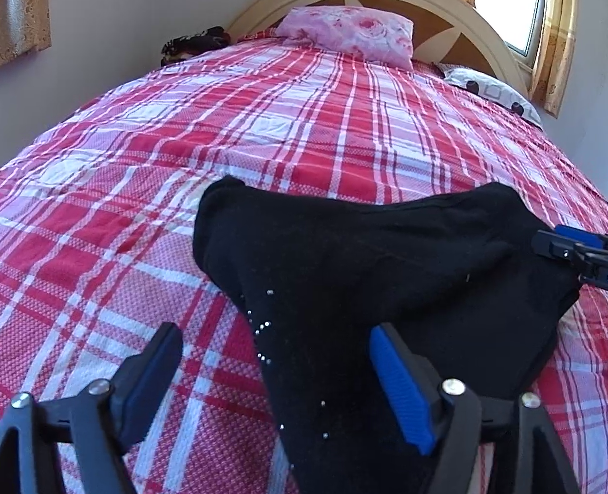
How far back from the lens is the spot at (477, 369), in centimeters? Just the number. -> 12.1
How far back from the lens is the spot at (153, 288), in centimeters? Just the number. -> 14.5
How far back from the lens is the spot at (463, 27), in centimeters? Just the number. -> 113.6
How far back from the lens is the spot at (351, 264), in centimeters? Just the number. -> 13.4
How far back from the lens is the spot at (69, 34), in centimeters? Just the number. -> 70.9
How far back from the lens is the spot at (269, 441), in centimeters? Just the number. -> 10.5
